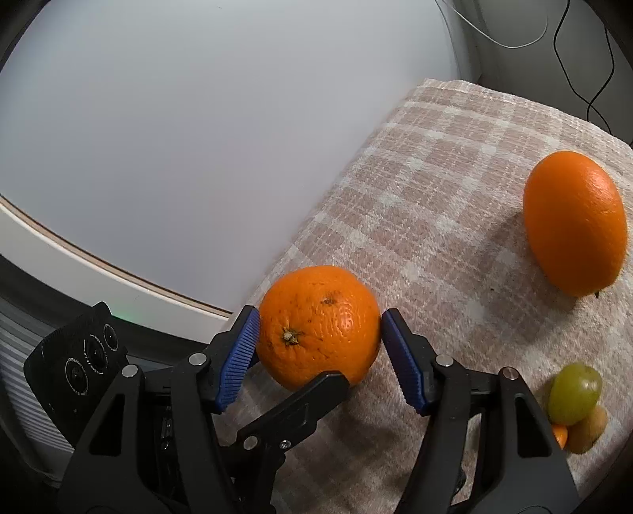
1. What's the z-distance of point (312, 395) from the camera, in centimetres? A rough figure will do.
8 cm.
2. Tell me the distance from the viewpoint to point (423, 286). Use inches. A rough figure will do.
Its depth is about 5 in.
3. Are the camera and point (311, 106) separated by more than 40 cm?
No
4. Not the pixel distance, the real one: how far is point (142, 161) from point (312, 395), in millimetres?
Close to 178 mm.
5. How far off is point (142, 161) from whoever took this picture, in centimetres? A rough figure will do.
The camera is 13 cm from point (142, 161).
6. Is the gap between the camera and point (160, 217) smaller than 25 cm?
Yes
